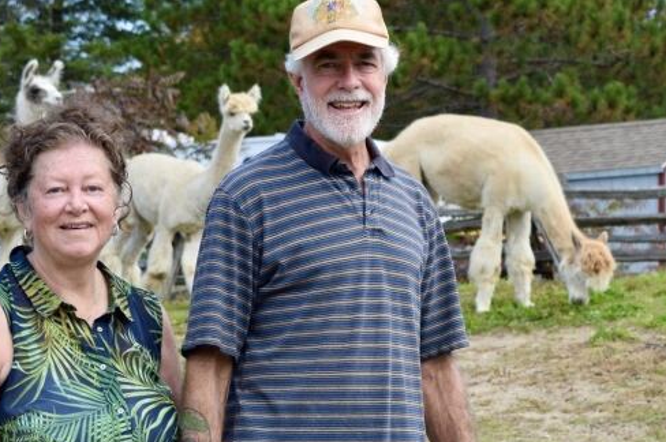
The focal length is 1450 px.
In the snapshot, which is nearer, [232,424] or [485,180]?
[232,424]

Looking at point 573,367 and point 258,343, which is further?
point 573,367

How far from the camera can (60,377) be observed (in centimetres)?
294

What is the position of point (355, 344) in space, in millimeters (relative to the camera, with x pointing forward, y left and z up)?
(3173, -49, -271)

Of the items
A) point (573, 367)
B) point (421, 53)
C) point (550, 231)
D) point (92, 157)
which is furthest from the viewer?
point (421, 53)

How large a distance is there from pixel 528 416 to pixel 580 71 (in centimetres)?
2134

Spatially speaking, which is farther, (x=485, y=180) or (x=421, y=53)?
(x=421, y=53)

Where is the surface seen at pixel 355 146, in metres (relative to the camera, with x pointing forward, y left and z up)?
(3.36, -0.05, 0.17)

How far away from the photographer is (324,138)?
335 cm

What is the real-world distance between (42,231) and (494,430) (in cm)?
675

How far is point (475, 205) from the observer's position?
14570 millimetres

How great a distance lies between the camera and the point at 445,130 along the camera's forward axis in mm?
14319

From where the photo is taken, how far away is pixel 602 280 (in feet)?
45.3

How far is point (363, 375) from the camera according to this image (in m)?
3.17

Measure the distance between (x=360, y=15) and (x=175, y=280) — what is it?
17.3 meters

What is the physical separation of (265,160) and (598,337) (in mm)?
8918

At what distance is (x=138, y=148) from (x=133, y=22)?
51.4ft

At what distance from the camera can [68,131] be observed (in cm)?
312

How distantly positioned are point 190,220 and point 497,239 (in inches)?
127

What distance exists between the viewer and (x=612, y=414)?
9.55 meters

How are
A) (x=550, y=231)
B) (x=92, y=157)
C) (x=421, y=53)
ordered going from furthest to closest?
1. (x=421, y=53)
2. (x=550, y=231)
3. (x=92, y=157)

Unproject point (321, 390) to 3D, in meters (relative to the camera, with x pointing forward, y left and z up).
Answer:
(3.14, 0.03, -0.37)

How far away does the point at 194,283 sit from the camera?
3.24 meters
